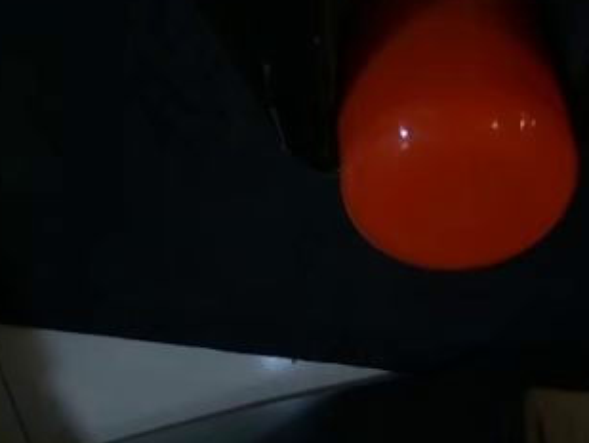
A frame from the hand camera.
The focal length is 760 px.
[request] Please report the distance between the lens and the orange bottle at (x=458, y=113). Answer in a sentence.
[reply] Looking through the camera, the orange bottle at (x=458, y=113) is about 6.9 cm away.
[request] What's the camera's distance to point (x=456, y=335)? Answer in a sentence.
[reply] Relative to the camera, point (x=456, y=335) sits at a depth of 67.2 cm.
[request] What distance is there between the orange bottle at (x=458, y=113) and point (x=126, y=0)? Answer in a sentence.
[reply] From the orange bottle at (x=458, y=113) to point (x=126, y=0) it is 67.4 cm.
